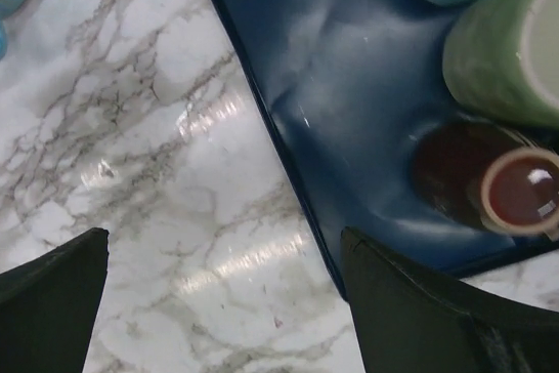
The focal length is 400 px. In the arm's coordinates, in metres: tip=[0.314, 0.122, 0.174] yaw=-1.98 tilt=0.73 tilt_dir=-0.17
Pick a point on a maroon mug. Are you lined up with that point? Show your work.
Maroon mug: pixel (478, 172)
Spot straight below the gripper: (275, 176)
Gap right in the image: about 0.111 m
Gap up in the image: about 0.015 m
Image right, in the arm's axes = (cos(yaw), sin(yaw)) = (cos(-1.98), sin(-1.98)) = (-0.398, -0.917)
Image up, in the arm's axes = (-sin(yaw), cos(yaw)) = (0.917, -0.398)
Move = gap right * image right + gap up * image up = 0.111 * (-0.398, -0.917) + 0.015 * (0.917, -0.398) = (-0.030, -0.108) m
Goal = tip + move = (0.314, 0.122) + (-0.030, -0.108) = (0.284, 0.014) m
Length of the move = sqrt((-0.030)^2 + (-0.108)^2) = 0.112 m
Lined up (within 0.02 m)? 0.112 >= 0.02, so no
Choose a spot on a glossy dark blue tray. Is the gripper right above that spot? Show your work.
Glossy dark blue tray: pixel (337, 47)
Spot straight below the gripper: (275, 176)
Gap right in the image: about 0.043 m
Gap up in the image: about 0.090 m
Image right, in the arm's axes = (cos(yaw), sin(yaw)) = (cos(-1.98), sin(-1.98)) = (-0.398, -0.917)
Image up, in the arm's axes = (-sin(yaw), cos(yaw)) = (0.917, -0.398)
Move = gap right * image right + gap up * image up = 0.043 * (-0.398, -0.917) + 0.090 * (0.917, -0.398) = (0.065, -0.075) m
Goal = tip + move = (0.314, 0.122) + (0.065, -0.075) = (0.379, 0.047) m
Length of the move = sqrt(0.065^2 + (-0.075)^2) = 0.099 m
Lined up (within 0.02 m)? 0.099 >= 0.02, so no
